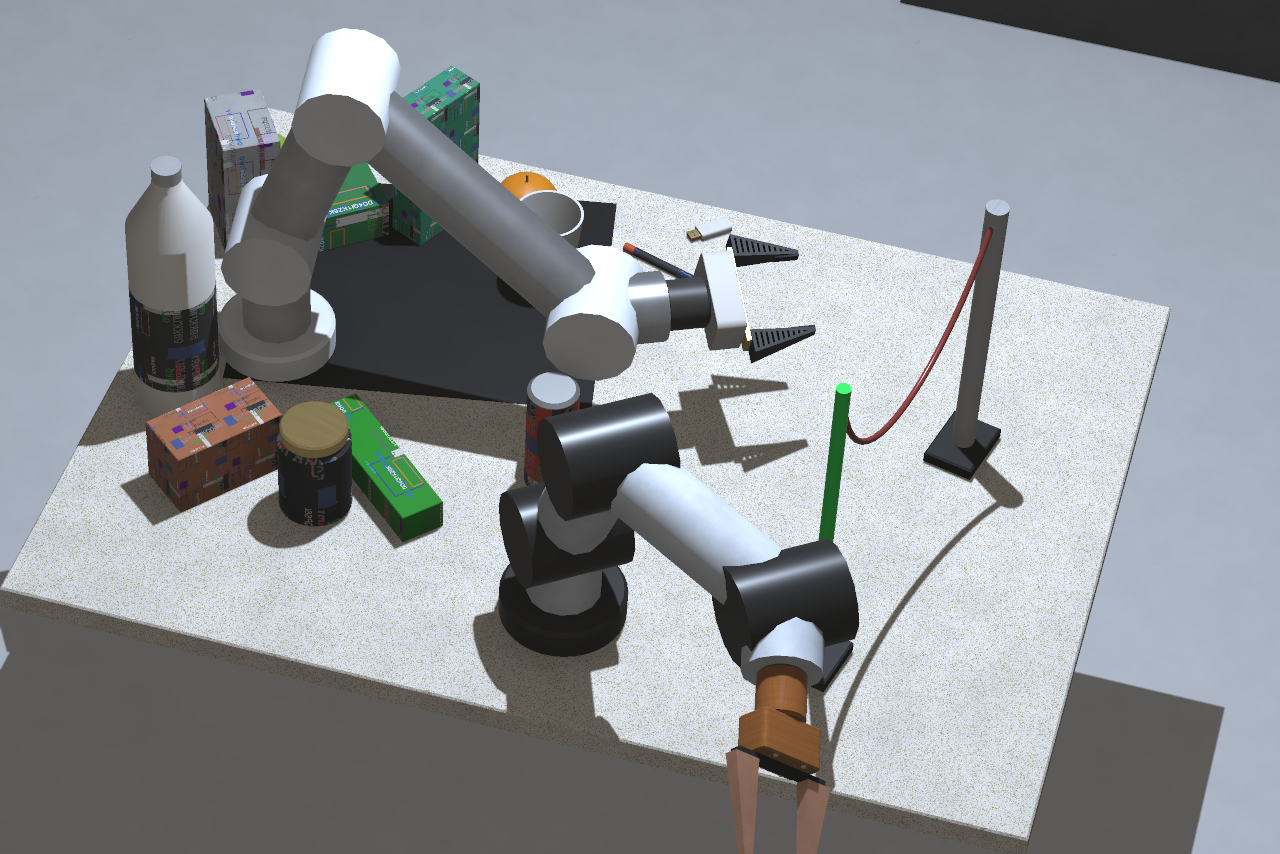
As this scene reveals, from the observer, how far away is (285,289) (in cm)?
397.0

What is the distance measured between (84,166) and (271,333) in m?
1.269

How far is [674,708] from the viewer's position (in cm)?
376.6

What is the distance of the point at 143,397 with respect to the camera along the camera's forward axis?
400.8cm

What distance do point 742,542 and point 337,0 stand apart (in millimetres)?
2175

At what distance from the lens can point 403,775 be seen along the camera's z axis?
450.7cm

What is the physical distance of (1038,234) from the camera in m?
5.219

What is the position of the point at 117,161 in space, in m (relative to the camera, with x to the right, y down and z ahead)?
(-0.705, -0.358, 5.237)

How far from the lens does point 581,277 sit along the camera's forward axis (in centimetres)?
387.8

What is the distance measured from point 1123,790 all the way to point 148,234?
1.406 meters

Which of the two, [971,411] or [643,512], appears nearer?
[643,512]

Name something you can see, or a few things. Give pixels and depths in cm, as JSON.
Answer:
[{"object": "box", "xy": [213, 444], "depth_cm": 388.2}, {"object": "bottle", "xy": [172, 293], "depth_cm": 388.4}]

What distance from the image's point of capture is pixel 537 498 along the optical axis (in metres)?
3.723

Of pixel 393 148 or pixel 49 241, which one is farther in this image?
pixel 49 241

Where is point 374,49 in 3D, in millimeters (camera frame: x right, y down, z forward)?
(-263, -373, 3838)

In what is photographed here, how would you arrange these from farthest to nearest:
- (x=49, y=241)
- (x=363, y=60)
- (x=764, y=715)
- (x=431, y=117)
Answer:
1. (x=49, y=241)
2. (x=431, y=117)
3. (x=363, y=60)
4. (x=764, y=715)

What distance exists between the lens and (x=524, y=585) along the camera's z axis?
3.755 m

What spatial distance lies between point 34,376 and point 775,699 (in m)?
1.755
